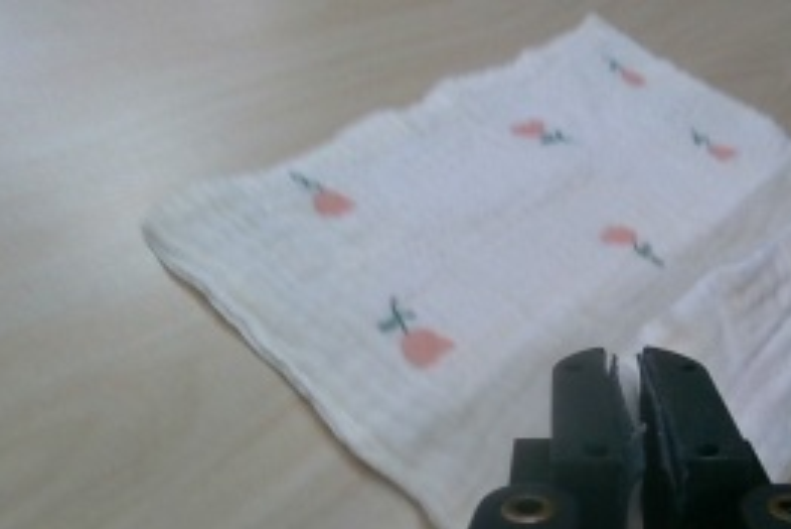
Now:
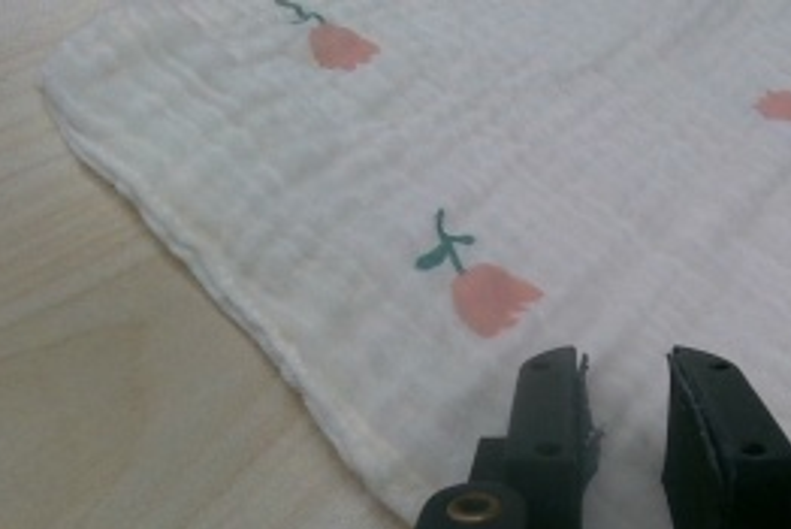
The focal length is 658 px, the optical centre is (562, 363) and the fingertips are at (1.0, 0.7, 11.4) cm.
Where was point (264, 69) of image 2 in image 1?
[285, 217]
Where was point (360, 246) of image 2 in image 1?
[345, 318]
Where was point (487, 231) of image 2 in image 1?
[423, 311]
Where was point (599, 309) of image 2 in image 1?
[490, 355]
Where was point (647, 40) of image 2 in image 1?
[530, 197]
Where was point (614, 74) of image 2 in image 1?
[507, 218]
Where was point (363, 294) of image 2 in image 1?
[347, 345]
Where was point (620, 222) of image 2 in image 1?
[506, 305]
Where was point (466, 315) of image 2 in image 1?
[410, 358]
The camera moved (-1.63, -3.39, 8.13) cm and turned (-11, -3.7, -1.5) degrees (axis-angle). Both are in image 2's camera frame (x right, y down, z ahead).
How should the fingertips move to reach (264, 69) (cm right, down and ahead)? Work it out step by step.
In image 1: (285, 217)
Lens distortion: small
With the camera's turn undone = (285, 217) rotated by (11, 3.7, 1.5) degrees = (324, 75)
Shift in x = 324 − 264 = 60 px
Pixels from centre = 324 − 562 = -238 px
Depth = (focal length × move right − pixels from centre × move ahead) ÷ shift = (658 × (-1.63) − (-238) × 8.13) ÷ 60 = (-1072.54 − (-1934.94)) ÷ 60 = 862.4 ÷ 60 = 14.4 cm
Right of the camera = (x − centre x) × depth ÷ focal length = (264 − 562) × 14.4 ÷ 658 = -6.5 cm
Down from the camera = (y − centre y) × depth ÷ focal length = (69 − 363) × 14.4 ÷ 658 = -6.4 cm
From the fingertips = (right, down, depth) − fingertips = (-6.5, -6.4, 14.4) − (1.0, 0.7, 11.4) = (-7.5, -7.1, 3.0) cm
If I closed now, would that point be between the fingertips? no
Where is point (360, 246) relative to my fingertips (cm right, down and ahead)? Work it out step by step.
In image 1: (345, 318)
Lens distortion: small
With the camera's turn undone = (345, 318) rotated by (11, 3.7, 1.5) degrees = (388, 185)
Shift in y = 185 − 246 = -61 px
Pixels from centre = 185 − 363 = -178 px
Depth = (focal length × move down − pixels from centre × move ahead) ÷ shift = (658 × (-3.39) − (-178) × 8.13) ÷ (-61) = (-2230.62 − (-1447.14)) ÷ (-61) = -783.48 ÷ (-61) = 12.8 cm
Right of the camera = (x − centre x) × depth ÷ focal length = (360 − 562) × 12.8 ÷ 658 = -3.9 cm
Down from the camera = (y − centre y) × depth ÷ focal length = (246 − 363) × 12.8 ÷ 658 = -2.3 cm
From the fingertips = (right, down, depth) − fingertips = (-3.9, -2.3, 12.8) − (1.0, 0.7, 11.4) = (-4.9, -3.0, 1.4) cm
If I closed now, would that point be between the fingertips? no
